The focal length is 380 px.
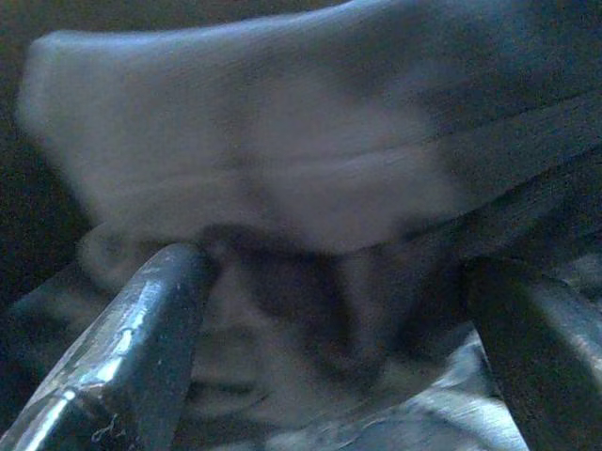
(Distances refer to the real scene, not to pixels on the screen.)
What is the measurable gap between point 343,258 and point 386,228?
0.048ft

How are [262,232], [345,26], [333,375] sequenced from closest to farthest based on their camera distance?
[345,26], [262,232], [333,375]

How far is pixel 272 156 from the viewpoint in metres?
0.079

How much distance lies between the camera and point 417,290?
0.097 m

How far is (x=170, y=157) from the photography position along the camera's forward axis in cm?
8.3

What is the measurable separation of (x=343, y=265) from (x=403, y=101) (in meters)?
0.042

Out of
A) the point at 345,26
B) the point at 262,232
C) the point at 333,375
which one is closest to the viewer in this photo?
the point at 345,26

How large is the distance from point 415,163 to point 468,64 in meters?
0.021

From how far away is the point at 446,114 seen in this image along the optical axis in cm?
7.5

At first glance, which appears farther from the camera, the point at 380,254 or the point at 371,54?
the point at 380,254

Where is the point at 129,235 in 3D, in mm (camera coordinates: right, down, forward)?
(-44, 3, 96)

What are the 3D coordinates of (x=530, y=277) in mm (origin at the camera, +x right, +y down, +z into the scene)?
(48, 11, 81)

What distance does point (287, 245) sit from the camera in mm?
94

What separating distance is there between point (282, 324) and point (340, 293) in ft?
0.058

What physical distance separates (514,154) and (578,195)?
1.7 cm

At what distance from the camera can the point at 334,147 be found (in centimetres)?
7.7

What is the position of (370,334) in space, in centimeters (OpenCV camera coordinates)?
(1.8, 3.0, 10.4)

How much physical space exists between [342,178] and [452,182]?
2.3 centimetres

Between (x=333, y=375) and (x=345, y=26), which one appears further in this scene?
(x=333, y=375)

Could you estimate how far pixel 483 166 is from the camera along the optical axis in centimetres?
7.9

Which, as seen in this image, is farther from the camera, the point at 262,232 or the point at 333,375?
the point at 333,375

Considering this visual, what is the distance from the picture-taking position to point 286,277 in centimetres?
10.0

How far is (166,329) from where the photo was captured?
68mm
